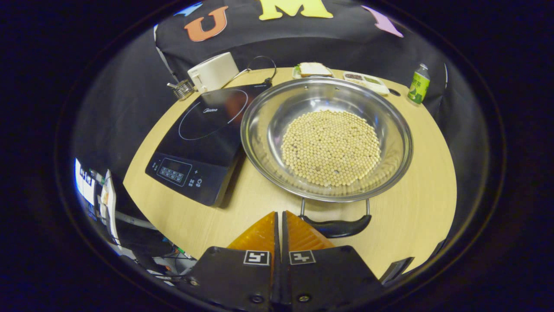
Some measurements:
the surface at (x=236, y=127) depth (from camera) = 23.1 cm
the surface at (x=253, y=247) distance from viewpoint = 7.8 cm
closest to lens, the surface at (x=210, y=103) or the surface at (x=283, y=118) = the surface at (x=283, y=118)
extra camera distance the surface at (x=299, y=112) compared to the surface at (x=386, y=155) = 8.8 cm
camera depth of the surface at (x=250, y=176) = 22.8 cm
